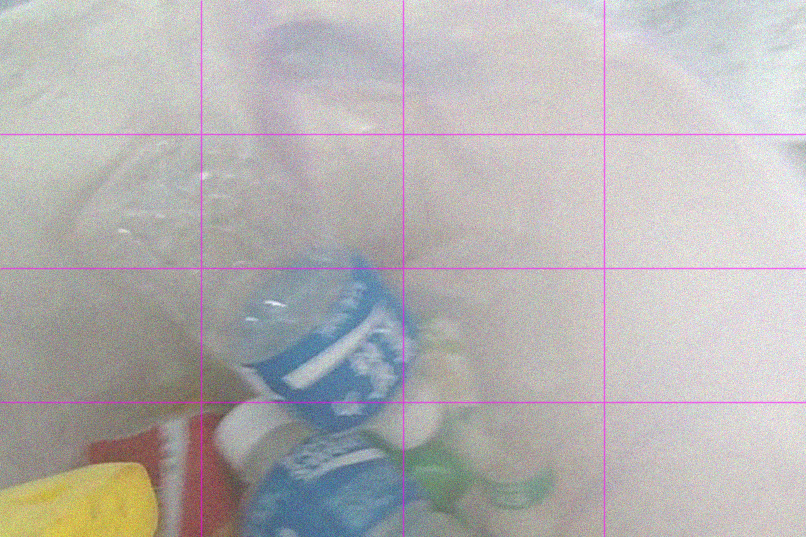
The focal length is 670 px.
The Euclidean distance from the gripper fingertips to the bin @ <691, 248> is 0.163 meters.
